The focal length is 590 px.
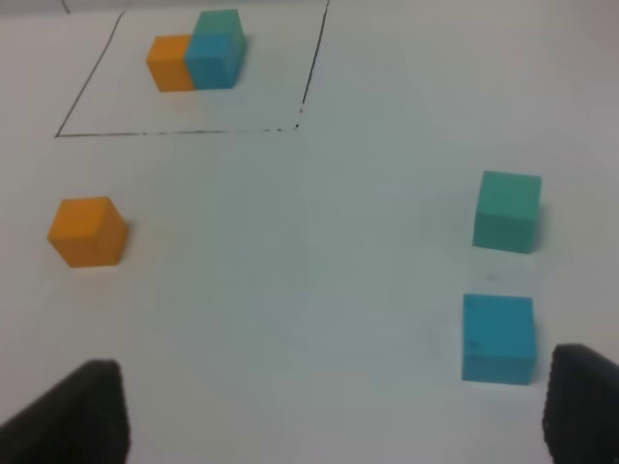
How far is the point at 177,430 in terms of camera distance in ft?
1.19

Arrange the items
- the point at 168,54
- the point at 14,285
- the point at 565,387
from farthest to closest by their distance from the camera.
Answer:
the point at 168,54
the point at 14,285
the point at 565,387

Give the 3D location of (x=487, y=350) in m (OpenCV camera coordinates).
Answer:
(0.099, 0.066, 0.332)

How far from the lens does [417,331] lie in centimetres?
38.1

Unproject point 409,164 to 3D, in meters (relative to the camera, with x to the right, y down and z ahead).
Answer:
(0.079, -0.055, 0.477)

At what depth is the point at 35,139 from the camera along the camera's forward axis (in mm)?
567

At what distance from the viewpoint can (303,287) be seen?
0.42 metres

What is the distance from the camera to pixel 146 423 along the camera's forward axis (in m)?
0.37

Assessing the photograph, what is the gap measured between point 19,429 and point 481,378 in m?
0.30

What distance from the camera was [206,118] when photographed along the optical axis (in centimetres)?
55.2

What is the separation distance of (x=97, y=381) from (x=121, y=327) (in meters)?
0.33

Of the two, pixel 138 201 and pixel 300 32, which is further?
pixel 300 32

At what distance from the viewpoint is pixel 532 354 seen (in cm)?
32.8

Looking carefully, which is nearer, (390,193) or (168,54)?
(390,193)

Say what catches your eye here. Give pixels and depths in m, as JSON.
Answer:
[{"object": "blue cube", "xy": [498, 338], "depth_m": 0.335}, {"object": "orange cube", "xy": [88, 233], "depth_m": 0.427}]

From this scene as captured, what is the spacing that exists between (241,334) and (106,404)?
0.29 metres

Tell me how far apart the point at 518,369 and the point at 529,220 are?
97 mm

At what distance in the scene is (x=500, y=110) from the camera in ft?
1.65
